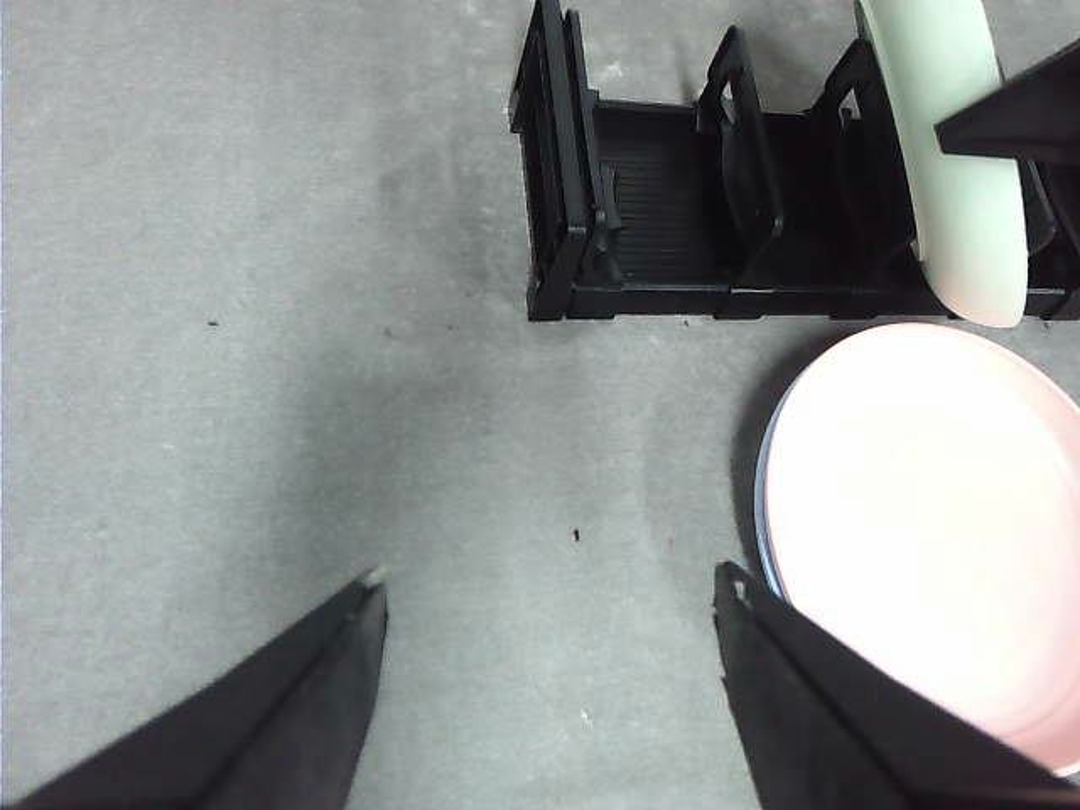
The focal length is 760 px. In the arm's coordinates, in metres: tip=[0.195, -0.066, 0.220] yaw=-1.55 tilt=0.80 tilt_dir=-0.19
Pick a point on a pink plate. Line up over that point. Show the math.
Pink plate: at (920, 473)
Going straight down, the gripper lands at: (452, 683)
Error right in the picture ≈ 0.221 m
Error up in the picture ≈ 0.096 m
Picture right, in the arm's axes = (cos(yaw), sin(yaw)) = (cos(-1.55), sin(-1.55)) = (0.021, -1.000)
Picture up, in the arm's axes = (-sin(yaw), cos(yaw)) = (1.000, 0.021)
Move = error right × picture right + error up × picture up = 0.221 × (0.021, -1.000) + 0.096 × (1.000, 0.021) = (0.101, -0.219) m
Goal = tip + move = (0.195, -0.066) + (0.101, -0.219) = (0.296, -0.285) m
Length of the move = √(0.101² + (-0.219)²) = 0.241 m
Lined up before moving (within 0.02 m)? 0.241 ≥ 0.02, so no
